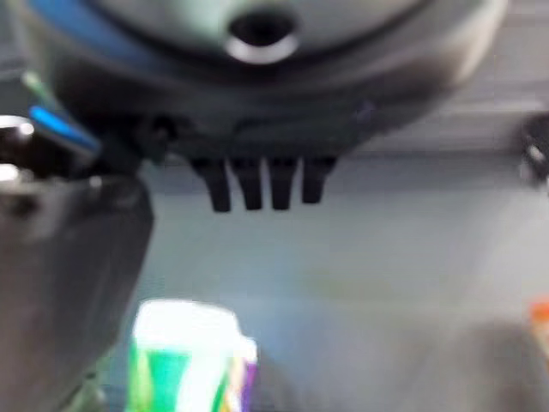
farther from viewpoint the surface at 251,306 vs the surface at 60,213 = surface at 251,306
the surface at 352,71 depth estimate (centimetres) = 4.9
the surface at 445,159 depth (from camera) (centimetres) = 45.5
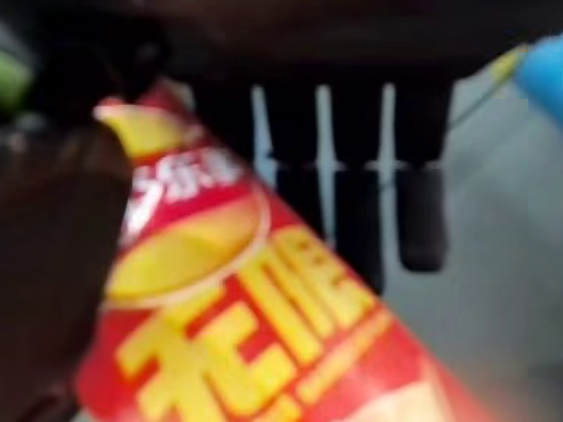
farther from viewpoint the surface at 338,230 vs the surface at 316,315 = surface at 338,230
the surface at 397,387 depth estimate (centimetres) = 7.6
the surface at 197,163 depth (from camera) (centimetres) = 9.1
